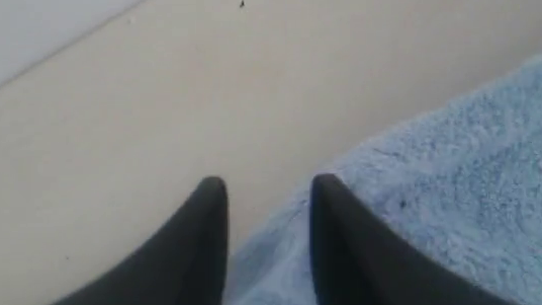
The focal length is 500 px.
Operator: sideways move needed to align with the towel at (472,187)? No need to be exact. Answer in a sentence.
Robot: The off-center distance of the towel at (472,187) from the gripper centerline is 99 millimetres to the right.
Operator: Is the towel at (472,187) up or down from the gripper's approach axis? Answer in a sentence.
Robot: In gripper coordinates, pointing straight at the towel at (472,187) requires the gripper to move down.
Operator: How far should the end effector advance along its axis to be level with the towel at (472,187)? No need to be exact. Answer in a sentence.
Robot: Counting only the direction the gripper points, the towel at (472,187) is ahead of the jaw tips by 114 millimetres.
